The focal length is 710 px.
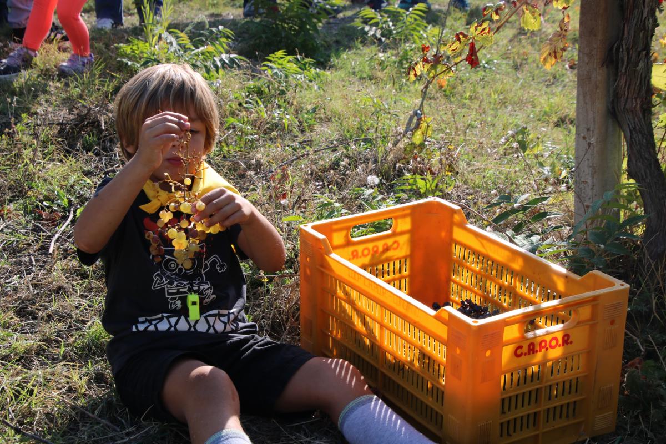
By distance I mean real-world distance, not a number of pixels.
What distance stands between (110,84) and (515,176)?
2.37m

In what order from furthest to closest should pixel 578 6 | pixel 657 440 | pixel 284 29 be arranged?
pixel 578 6 > pixel 284 29 > pixel 657 440

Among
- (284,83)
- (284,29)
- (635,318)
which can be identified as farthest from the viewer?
(284,29)

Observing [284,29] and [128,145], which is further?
[284,29]

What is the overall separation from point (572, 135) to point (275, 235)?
116 inches

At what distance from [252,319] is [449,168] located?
1.36 m

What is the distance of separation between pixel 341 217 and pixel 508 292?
575 mm

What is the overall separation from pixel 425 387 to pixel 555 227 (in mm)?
954

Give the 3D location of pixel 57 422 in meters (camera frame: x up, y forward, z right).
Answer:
(-0.58, 2.04, -0.79)

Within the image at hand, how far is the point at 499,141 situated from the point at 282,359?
2.56 meters

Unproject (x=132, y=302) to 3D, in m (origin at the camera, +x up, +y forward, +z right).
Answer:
(-0.23, 2.05, -0.58)

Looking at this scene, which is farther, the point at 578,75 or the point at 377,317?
the point at 578,75

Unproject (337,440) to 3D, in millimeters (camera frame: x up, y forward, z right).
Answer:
(-616, 2002, 12)

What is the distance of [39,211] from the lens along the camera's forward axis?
316 cm

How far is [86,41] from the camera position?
15.4ft

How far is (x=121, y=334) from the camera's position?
6.66ft

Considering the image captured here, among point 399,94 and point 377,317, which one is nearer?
point 377,317

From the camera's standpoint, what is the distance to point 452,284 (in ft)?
8.23

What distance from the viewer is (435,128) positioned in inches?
165

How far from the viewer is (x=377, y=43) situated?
21.3 feet

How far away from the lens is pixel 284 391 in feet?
6.58

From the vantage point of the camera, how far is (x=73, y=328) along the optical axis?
8.27 ft

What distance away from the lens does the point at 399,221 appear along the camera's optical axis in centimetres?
243
